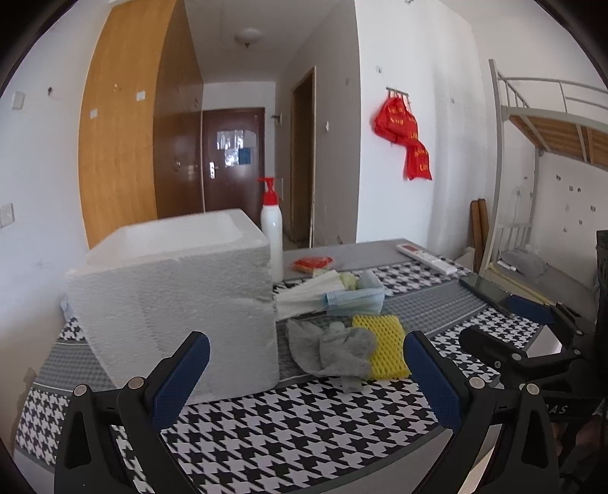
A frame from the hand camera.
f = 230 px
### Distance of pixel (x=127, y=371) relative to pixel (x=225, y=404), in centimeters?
Close to 10.7 centimeters.

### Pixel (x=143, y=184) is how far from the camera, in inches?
I'd estimate 42.7 inches.

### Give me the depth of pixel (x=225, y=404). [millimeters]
203 millimeters.

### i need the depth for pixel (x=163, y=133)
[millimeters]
1186 millimeters.

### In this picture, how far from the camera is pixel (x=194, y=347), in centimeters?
About 9.0 centimeters.

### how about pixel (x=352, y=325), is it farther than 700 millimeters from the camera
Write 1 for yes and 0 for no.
0

